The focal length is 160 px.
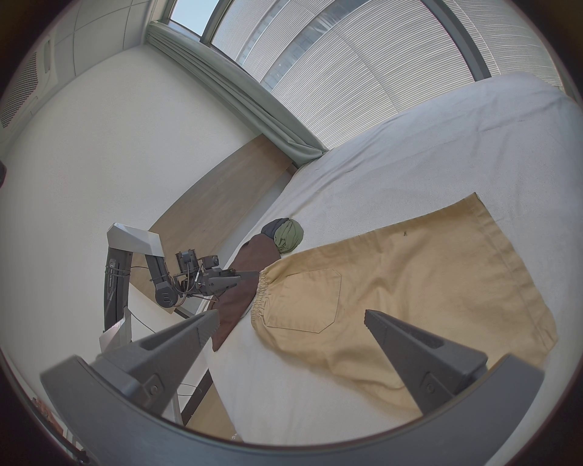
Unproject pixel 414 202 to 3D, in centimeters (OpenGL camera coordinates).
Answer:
(24.8, 6.2, -26.4)

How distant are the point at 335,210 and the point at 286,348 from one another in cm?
38.5

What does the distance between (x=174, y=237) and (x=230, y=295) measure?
0.59 metres

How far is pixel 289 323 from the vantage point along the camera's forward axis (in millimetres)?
254

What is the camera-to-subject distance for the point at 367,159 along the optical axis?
1.817 ft

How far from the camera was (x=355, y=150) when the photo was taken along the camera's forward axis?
28.78 inches

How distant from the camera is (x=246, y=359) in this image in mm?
292

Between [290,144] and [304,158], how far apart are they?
0.532 feet

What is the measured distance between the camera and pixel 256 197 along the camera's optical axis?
1.14 m

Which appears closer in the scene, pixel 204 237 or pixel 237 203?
pixel 204 237

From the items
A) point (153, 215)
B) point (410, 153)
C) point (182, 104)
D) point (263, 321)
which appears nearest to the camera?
point (263, 321)

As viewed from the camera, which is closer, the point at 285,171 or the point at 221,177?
the point at 221,177

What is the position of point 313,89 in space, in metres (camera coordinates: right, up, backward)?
(0.168, 1.043, -0.890)

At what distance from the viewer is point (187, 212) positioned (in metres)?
0.86

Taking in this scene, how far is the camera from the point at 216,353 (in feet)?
1.23

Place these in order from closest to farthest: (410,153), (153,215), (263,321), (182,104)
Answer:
(263,321)
(410,153)
(153,215)
(182,104)

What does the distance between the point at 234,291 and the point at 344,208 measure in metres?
0.43

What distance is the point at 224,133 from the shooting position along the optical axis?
1.10 metres

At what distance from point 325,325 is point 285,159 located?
1403 mm

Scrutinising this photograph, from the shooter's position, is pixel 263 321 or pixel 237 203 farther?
pixel 237 203

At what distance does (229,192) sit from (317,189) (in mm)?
645

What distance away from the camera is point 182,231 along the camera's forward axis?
823mm

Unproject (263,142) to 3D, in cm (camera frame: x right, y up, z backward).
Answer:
(-23.9, 79.6, -124.4)
